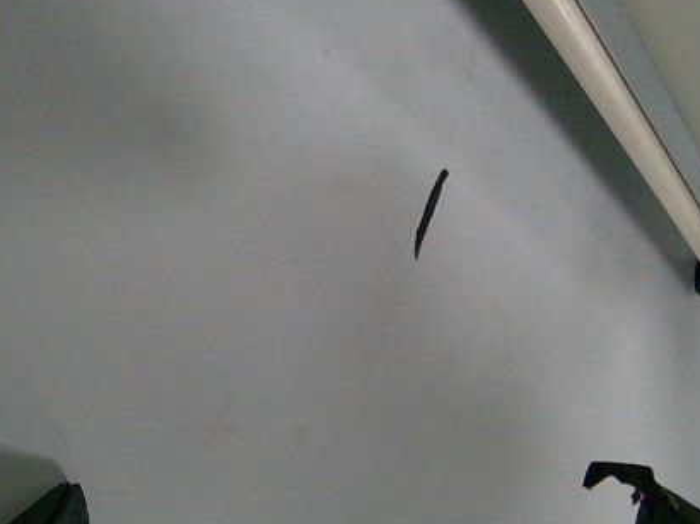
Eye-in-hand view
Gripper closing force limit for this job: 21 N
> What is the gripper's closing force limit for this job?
21 N
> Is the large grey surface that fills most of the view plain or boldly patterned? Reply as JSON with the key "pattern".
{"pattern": "plain"}
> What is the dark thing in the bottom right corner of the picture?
It looks like part of the gripper, a black finger with a hooked tip.
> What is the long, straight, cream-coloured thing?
A pale bar or rail
> sideways + vertical offset from gripper axis to the point at (695, 79)
Use cm.
Shift 7.9 cm to the right and 4.7 cm up.
> Estimate depth: the point at (695, 79). Use cm.
About 14.4 cm.
